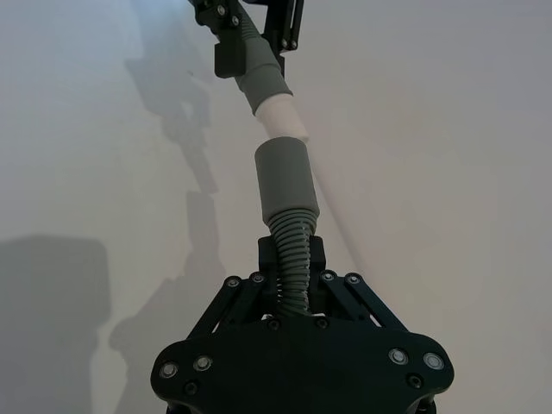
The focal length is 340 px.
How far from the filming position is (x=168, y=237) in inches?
9.52

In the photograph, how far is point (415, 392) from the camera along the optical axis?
9.5 cm

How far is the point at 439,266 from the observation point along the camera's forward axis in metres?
0.44

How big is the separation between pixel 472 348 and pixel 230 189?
346mm

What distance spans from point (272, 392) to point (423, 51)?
20.86 inches

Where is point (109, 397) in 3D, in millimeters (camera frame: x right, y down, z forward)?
(-86, 97, 171)

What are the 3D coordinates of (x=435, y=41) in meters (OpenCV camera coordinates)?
(0.229, -0.241, 0.489)

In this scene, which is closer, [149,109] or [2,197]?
[2,197]

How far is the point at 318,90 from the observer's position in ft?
1.77

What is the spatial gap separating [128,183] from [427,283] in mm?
379

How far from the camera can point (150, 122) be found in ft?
0.96

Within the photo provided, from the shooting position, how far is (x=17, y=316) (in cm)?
16.1

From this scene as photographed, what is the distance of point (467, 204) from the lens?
0.43 m

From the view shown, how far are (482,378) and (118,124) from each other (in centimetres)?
47.1

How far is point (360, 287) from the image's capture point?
0.14m

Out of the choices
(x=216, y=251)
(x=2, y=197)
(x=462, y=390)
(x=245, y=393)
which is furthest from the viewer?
(x=462, y=390)

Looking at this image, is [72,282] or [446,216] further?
[446,216]

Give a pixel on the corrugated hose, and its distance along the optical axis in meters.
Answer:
(291,252), 0.160 meters
